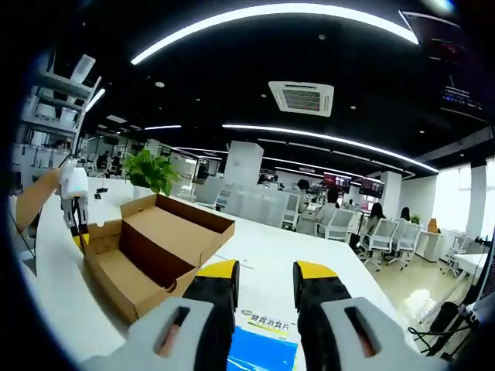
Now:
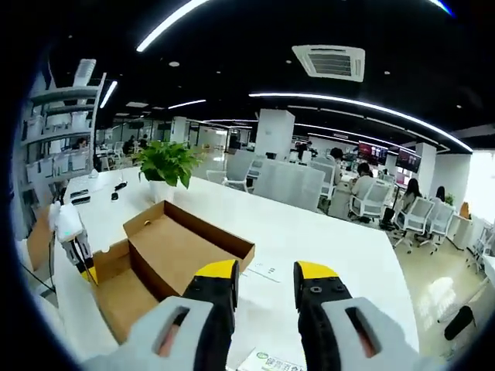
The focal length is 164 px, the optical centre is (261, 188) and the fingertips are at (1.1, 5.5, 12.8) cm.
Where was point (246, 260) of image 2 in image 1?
[225, 235]
